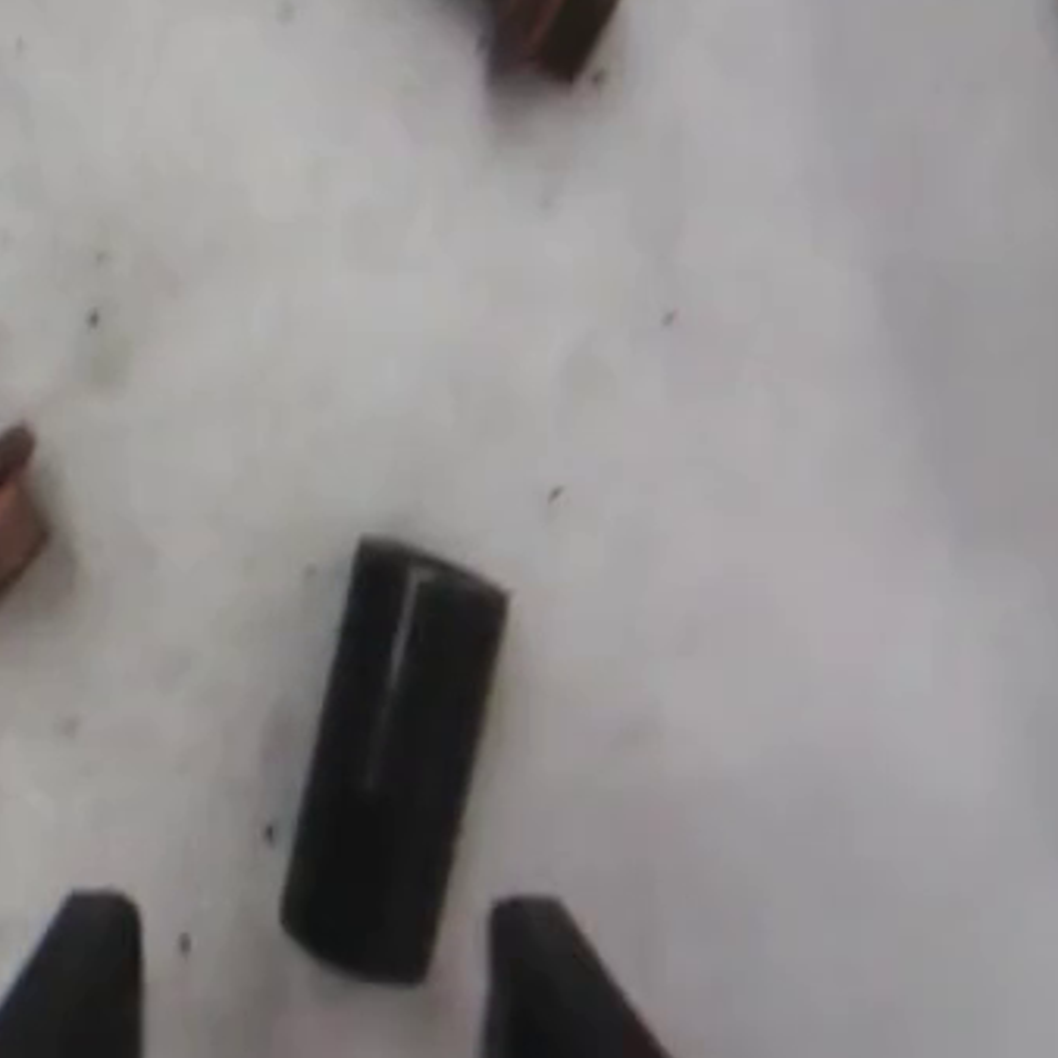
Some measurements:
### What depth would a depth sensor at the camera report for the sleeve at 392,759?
0.151m.

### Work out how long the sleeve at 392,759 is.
0.042m.

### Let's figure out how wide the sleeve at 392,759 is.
0.016m.

